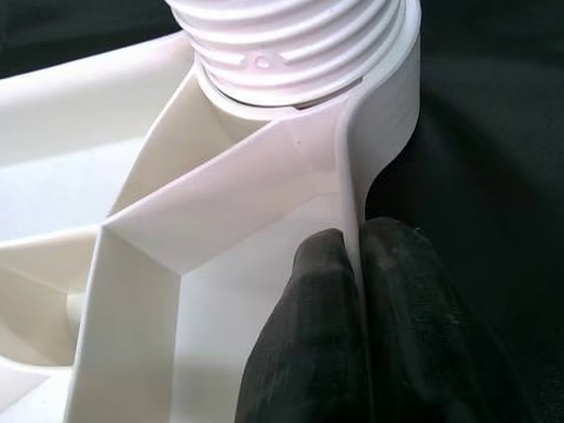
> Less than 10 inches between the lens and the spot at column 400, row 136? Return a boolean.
True
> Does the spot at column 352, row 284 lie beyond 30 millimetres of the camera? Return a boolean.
True
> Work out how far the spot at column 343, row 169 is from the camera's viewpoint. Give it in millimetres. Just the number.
104
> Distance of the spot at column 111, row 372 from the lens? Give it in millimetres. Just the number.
116
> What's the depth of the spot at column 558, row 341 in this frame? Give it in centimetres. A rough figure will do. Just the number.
10
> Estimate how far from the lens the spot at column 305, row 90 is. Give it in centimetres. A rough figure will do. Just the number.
11
